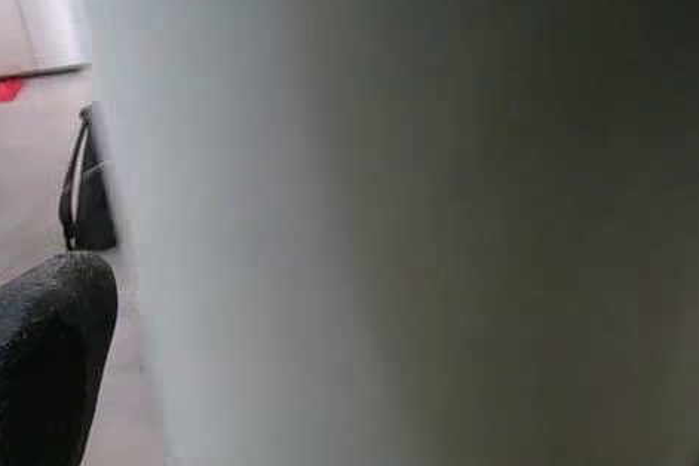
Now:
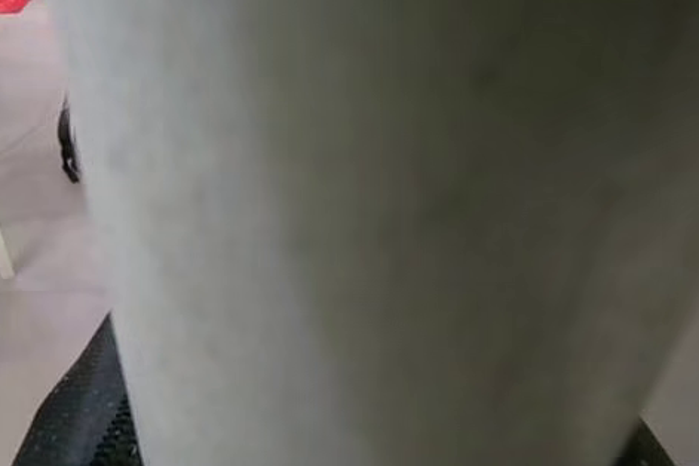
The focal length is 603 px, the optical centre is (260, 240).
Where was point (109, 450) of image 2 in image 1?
on the gripper
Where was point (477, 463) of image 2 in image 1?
out of view
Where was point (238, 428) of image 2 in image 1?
out of view
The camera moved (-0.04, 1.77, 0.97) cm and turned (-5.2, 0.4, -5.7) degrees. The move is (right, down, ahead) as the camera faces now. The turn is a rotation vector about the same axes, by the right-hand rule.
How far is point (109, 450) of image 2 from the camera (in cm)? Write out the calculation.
Match in image 1: it moves with the camera, so can't triangulate
Depth by eye ≈ 6.1 cm
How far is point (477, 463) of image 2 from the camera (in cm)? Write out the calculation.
Match in image 1: out of view, so can't triangulate
Depth by eye ≈ 5.6 cm
